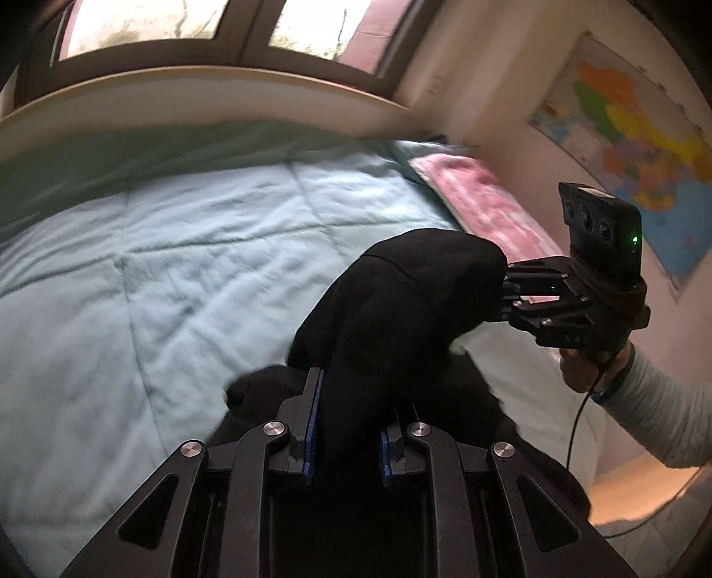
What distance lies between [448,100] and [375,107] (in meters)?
0.356

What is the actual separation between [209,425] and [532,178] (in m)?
1.232

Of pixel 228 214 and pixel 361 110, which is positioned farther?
pixel 361 110

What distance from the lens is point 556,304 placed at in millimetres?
140

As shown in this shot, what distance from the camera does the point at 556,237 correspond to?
2.772 ft

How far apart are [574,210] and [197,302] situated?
1.293 ft

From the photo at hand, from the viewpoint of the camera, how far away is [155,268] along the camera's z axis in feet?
1.022

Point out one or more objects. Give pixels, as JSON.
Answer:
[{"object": "black garment", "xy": [401, 311]}]

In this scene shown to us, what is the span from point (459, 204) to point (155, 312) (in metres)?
0.790

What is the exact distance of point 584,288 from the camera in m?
0.130

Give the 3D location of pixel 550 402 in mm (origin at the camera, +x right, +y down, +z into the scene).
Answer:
(456, 231, 474)

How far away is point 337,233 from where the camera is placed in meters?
0.527

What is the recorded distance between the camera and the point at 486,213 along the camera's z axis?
0.721 m

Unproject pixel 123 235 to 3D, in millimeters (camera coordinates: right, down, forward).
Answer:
(-352, -102, 308)

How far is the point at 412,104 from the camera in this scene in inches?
31.97

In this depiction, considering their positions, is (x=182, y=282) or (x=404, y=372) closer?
(x=404, y=372)

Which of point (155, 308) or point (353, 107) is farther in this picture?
point (353, 107)

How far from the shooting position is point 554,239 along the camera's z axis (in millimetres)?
857
